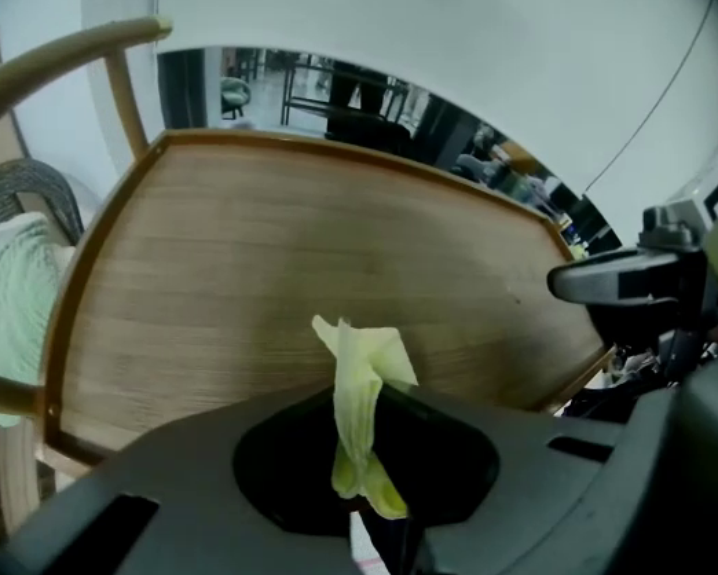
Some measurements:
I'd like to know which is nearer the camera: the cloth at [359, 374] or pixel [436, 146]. cloth at [359, 374]
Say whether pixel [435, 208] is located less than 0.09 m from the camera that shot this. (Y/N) N
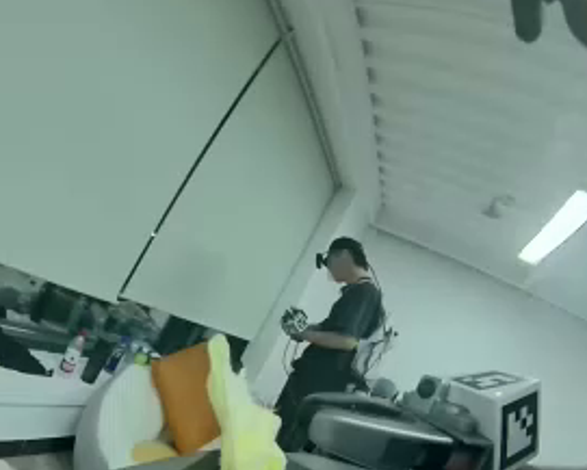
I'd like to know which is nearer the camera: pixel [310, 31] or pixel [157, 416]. pixel [157, 416]
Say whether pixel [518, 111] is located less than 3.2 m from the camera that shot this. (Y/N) Y
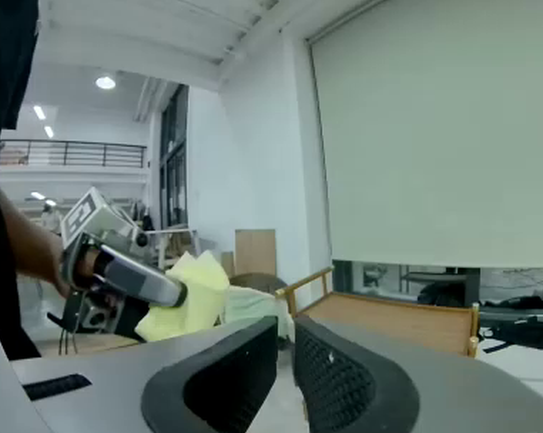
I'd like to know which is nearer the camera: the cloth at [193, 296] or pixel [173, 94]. cloth at [193, 296]
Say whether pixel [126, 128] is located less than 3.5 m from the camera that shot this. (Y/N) N
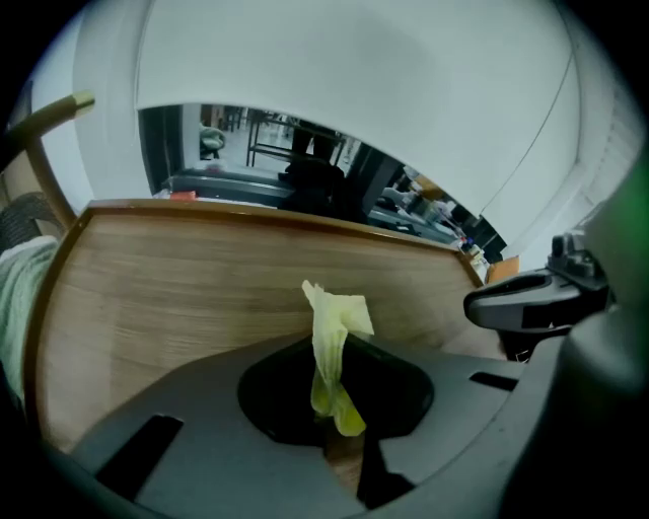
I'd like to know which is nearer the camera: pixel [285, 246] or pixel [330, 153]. pixel [285, 246]
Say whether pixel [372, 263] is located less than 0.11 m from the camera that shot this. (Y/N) N
